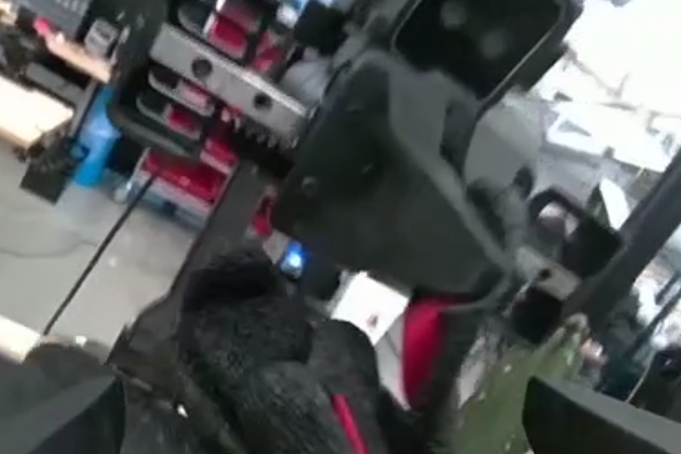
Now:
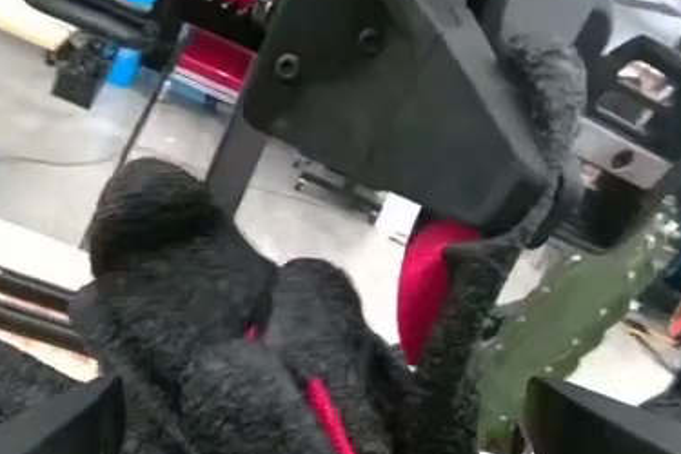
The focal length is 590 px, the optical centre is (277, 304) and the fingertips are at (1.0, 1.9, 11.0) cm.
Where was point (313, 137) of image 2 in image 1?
[325, 237]
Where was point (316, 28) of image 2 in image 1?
[332, 161]
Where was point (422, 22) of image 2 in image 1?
[414, 164]
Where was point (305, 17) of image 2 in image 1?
[325, 153]
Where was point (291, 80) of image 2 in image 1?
[311, 196]
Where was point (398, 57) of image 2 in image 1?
[393, 185]
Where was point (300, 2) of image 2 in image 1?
[322, 143]
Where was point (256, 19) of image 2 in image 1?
[282, 151]
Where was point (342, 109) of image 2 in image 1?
[349, 219]
